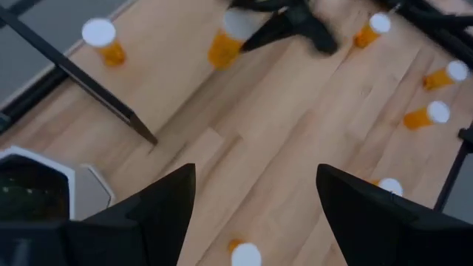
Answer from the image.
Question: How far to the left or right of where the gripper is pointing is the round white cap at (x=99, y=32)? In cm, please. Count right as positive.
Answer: -21.2

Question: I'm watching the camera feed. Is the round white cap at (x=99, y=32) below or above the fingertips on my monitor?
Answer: above

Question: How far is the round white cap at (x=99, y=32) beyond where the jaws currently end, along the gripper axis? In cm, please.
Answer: 27.7

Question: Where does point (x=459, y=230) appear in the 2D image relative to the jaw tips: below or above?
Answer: below

